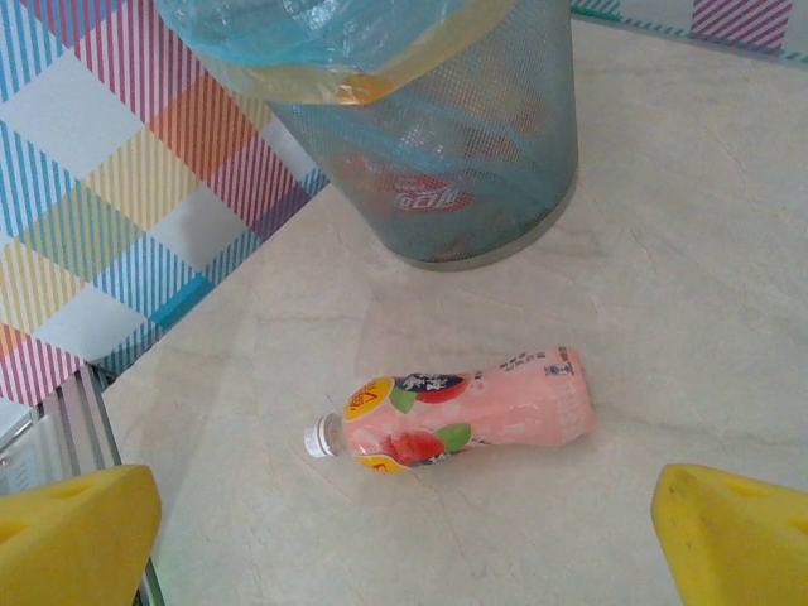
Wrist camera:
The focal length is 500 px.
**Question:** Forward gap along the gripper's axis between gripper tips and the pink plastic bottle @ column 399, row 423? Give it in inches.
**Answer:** 7.8 in.

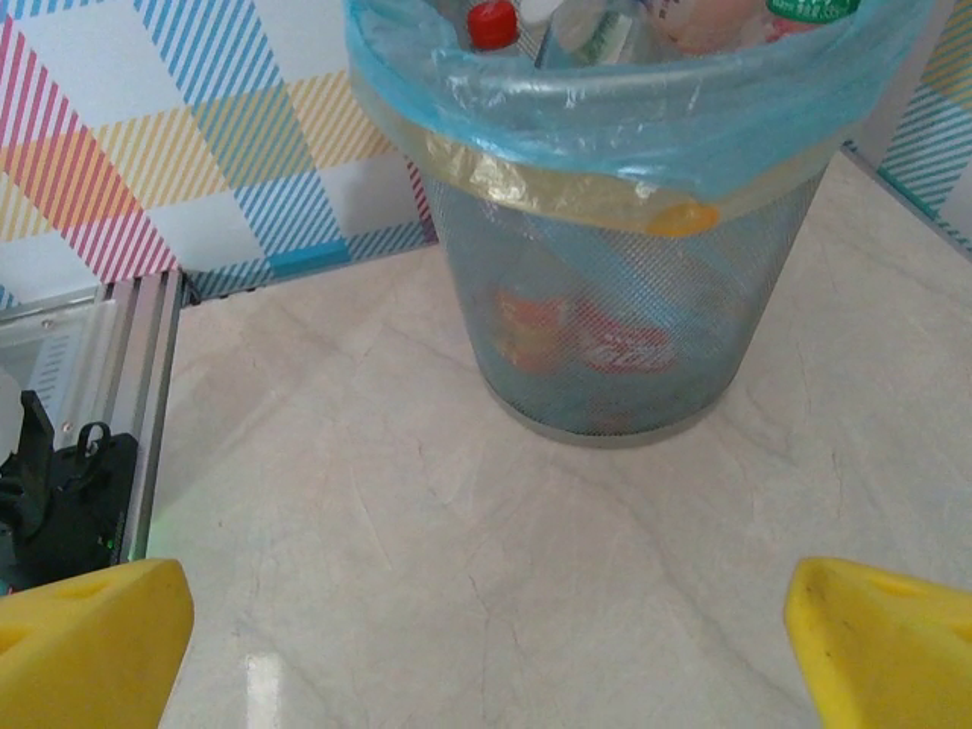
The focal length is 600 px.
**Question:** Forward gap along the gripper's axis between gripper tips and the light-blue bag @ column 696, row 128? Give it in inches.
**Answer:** 6.5 in.

